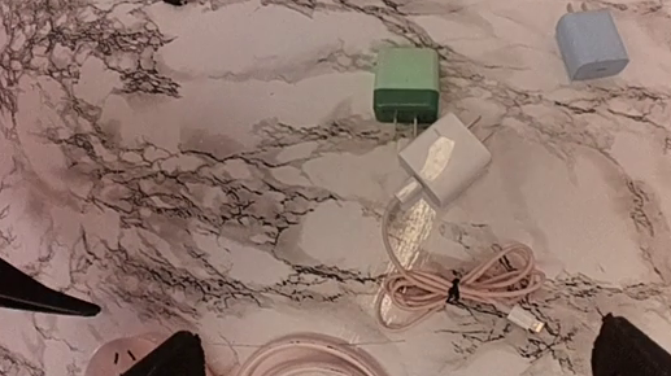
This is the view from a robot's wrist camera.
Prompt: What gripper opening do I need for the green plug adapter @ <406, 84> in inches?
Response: roughly 1.6 inches

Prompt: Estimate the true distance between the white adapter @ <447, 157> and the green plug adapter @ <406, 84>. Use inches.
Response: roughly 2.1 inches

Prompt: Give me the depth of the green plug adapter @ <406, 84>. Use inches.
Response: roughly 11.0 inches

